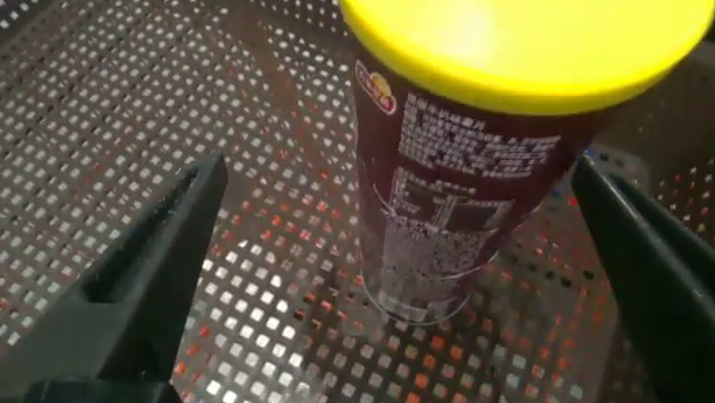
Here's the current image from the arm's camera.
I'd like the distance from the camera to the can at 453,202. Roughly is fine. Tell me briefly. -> I'd say 136 millimetres.
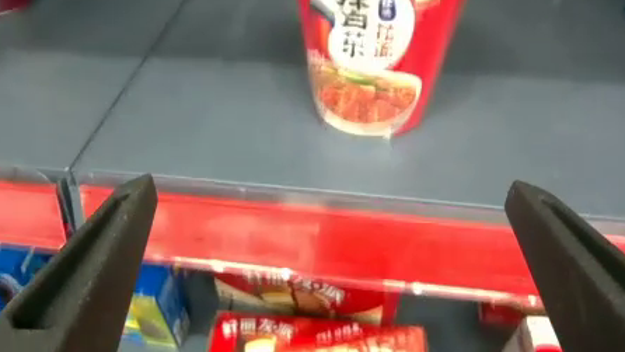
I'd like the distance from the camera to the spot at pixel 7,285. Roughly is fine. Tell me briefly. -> I'd say 556 millimetres.
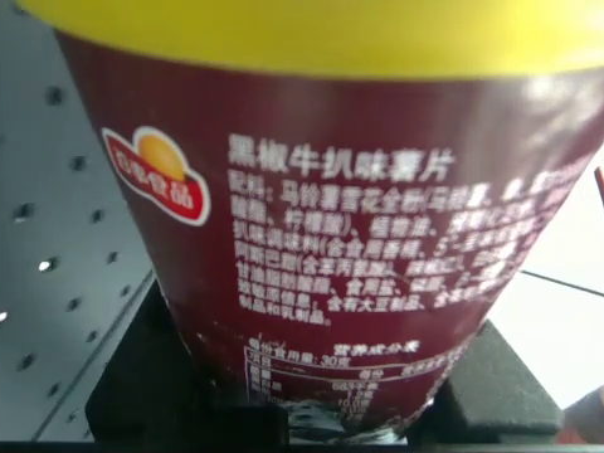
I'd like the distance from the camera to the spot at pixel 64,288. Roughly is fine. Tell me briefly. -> I'd say 134 millimetres.
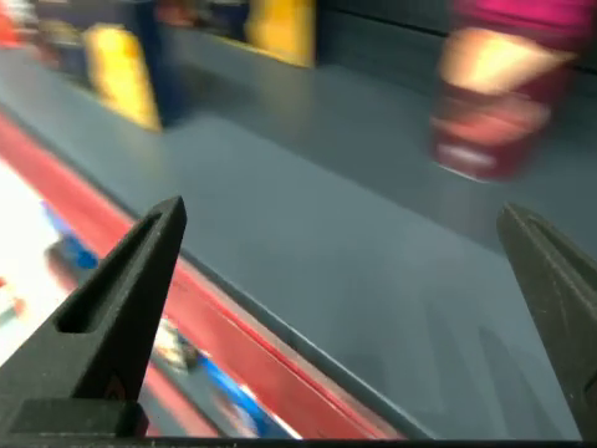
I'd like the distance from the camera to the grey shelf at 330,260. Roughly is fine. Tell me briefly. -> I'd say 267 millimetres.
